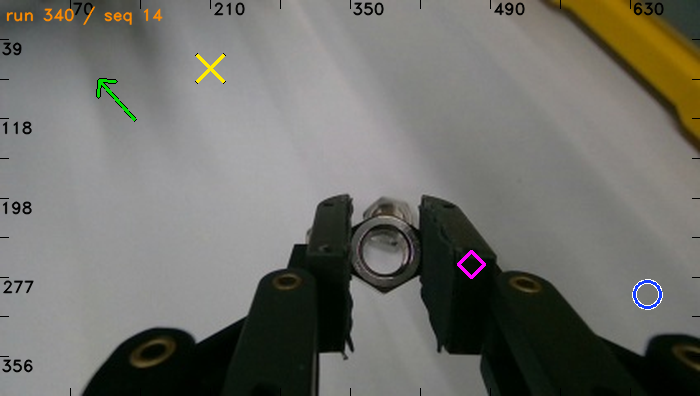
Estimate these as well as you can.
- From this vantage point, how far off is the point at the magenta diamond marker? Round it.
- 7 centimetres.
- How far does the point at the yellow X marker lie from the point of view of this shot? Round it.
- 22 centimetres.
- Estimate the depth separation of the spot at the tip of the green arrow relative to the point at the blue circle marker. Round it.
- 7 centimetres.
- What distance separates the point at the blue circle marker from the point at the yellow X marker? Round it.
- 25 centimetres.
